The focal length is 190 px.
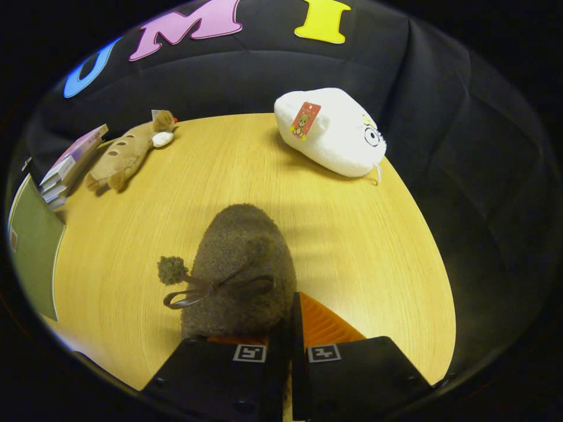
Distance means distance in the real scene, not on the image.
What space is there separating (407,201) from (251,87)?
0.540 metres

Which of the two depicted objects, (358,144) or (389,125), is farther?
(389,125)

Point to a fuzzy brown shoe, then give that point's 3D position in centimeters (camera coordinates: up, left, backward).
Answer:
(240, 264), at (-4.0, 2.7, -12.1)

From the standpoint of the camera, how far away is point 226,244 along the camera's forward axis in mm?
134

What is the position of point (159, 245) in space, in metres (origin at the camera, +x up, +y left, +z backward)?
(-0.046, 0.150, -0.197)

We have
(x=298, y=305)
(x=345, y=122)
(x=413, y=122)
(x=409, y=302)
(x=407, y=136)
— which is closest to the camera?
(x=298, y=305)

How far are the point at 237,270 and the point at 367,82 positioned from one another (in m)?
0.724

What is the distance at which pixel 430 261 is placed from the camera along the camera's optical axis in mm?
180

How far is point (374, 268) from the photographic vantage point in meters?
0.181

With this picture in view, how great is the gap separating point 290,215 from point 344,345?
179mm

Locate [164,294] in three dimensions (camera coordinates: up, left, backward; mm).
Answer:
(-99, 126, -158)

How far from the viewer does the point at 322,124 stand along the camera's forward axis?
215mm

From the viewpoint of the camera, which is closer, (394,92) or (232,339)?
(232,339)

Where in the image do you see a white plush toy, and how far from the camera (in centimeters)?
(334, 135), 22.1 centimeters

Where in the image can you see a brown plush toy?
[126,155]

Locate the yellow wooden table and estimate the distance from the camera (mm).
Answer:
[355, 246], 200 mm

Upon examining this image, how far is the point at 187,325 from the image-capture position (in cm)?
8.7

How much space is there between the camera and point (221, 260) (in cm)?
12.4

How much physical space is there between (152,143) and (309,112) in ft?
1.105

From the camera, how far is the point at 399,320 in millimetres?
138

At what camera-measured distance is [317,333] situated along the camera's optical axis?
0.079 meters
